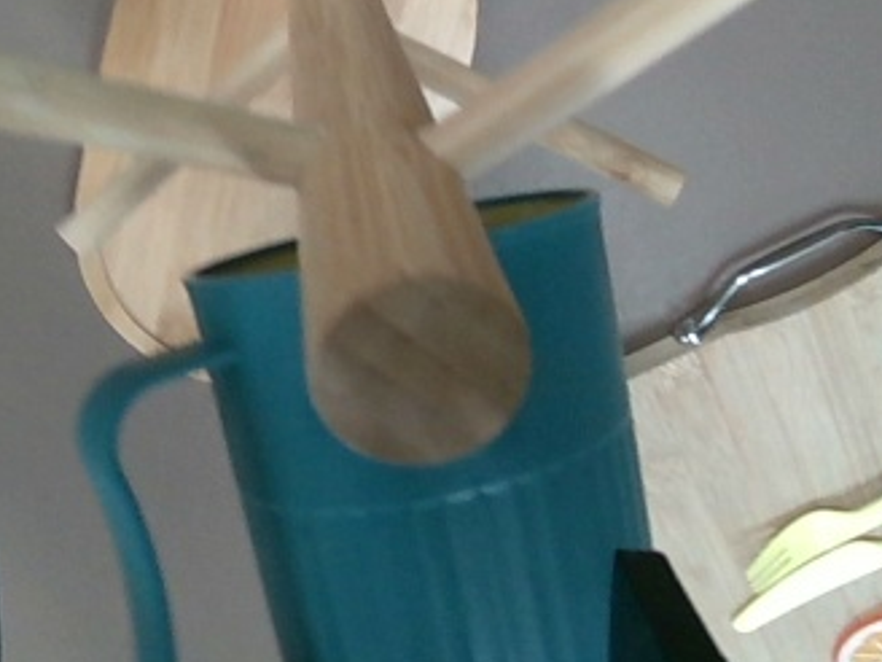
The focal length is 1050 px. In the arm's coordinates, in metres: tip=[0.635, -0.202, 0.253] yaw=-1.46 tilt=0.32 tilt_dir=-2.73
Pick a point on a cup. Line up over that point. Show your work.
Cup: at (428, 579)
Spot straight below the gripper: (300, 553)
Gap right in the picture ≈ 0.020 m
Gap up in the picture ≈ 0.002 m
Picture right, in the arm's axes = (cos(yaw), sin(yaw)) = (cos(-1.46), sin(-1.46)) = (0.111, -0.994)
Picture up, in the arm's axes = (-sin(yaw), cos(yaw)) = (0.994, 0.111)
Move = gap right × picture right + gap up × picture up = 0.020 × (0.111, -0.994) + 0.002 × (0.994, 0.111) = (0.004, -0.020) m
Target = tip + move = (0.635, -0.202) + (0.004, -0.020) = (0.639, -0.222) m
Distance to move = √(0.004² + (-0.020)²) = 0.02040 m
Lined up before the move (within 0.02 m)? 0.02040 ≥ 0.02, so no
